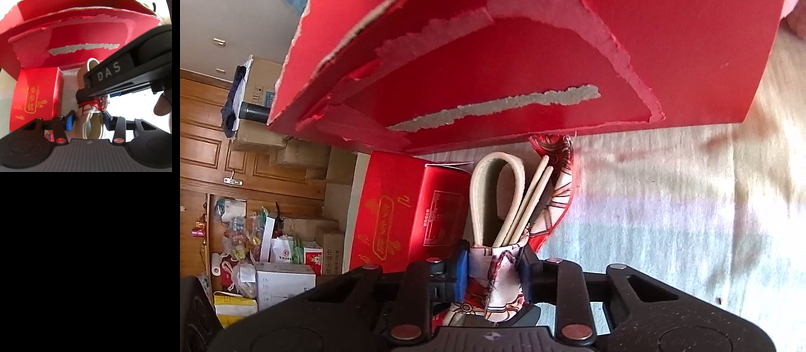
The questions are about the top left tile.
Compute the depth of the spot at (15, 73) in camera coordinates. (Unit: inches) A rough figure will do. Just the number. -> 6
Compute the depth of the large open-topped red cardboard box seen at (81, 43) in camera coordinates. (Unit: inches) A rough figure will do. Just the number. -> 5
Compute the depth of the spot at (11, 128) in camera coordinates. (Unit: inches) A rough figure will do. Just the number. -> 5
Compute the depth of the spot at (88, 52) in camera coordinates. (Unit: inches) A rough figure will do. Just the number. -> 6
Compute the depth of the spot at (31, 55) in camera coordinates. (Unit: inches) A rough figure will do. Just the number. -> 5
Compute the depth of the spot at (71, 118) in camera coordinates. (Unit: inches) A rough figure will do. Just the number. -> 5
Quick one: depth of the spot at (85, 122)? (Unit: inches) A rough figure will do. Just the number. -> 5
What's the camera depth reading for the spot at (127, 19)? (Unit: inches) A rough figure will do. Just the number. -> 4
